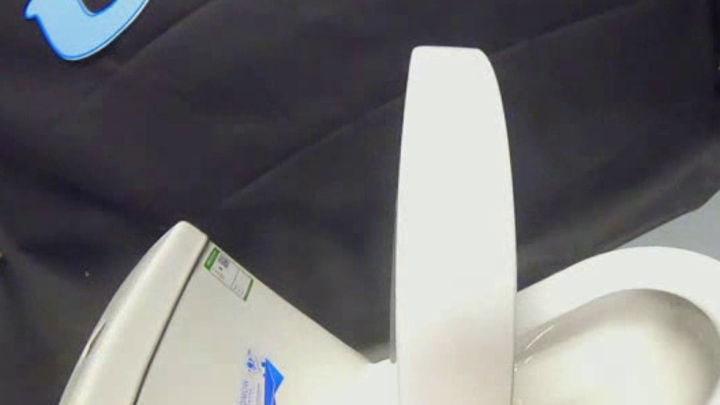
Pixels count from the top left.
| the white tank seen at (195, 396) distance to camera | 31.5 centimetres |
| the glossy white plastic toilet lid seen at (453, 257) z distance from camera | 12.4 centimetres |
| the spot at (135, 317) camera range | 32.3 centimetres |
